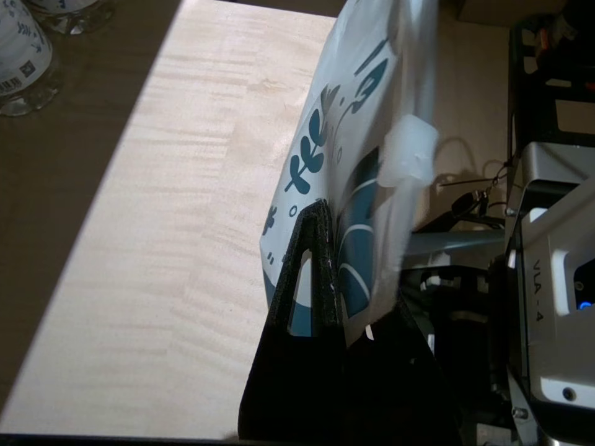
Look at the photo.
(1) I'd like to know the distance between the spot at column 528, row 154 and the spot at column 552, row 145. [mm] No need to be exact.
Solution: Approximately 29mm
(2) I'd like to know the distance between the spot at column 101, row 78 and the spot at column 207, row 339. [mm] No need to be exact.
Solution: Approximately 216mm
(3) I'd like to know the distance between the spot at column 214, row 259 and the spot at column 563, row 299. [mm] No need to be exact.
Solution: Approximately 305mm
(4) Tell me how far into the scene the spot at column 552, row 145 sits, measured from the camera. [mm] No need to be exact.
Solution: Approximately 450mm
